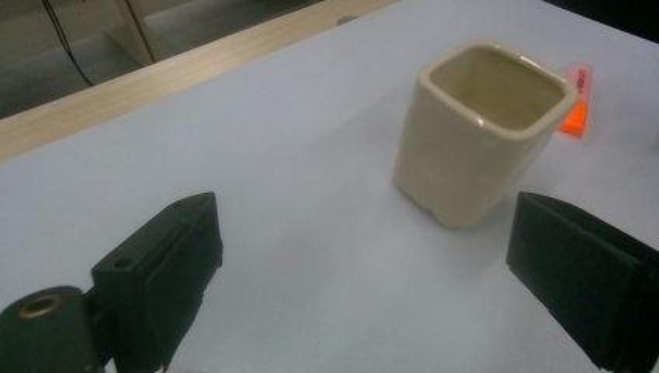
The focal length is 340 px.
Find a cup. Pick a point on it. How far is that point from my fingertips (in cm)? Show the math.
Where the fingertips would meet: at (360, 205), depth ≈ 11.2 cm
Cup: at (482, 131), depth ≈ 18.6 cm
Ahead = object depth − fingertip depth = 18.6 − 11.2 = 7.4 cm
Right of the fingertips ≈ 7.5 cm
Down from the fingertips ≈ -3.7 cm
Straight-line distance = √(ahead² + right² + down²) = √(7.4² + 7.5² + (-3.7)²) = 11.2 cm
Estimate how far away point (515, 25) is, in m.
0.460
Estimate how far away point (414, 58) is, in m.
0.406
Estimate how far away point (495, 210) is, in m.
0.276
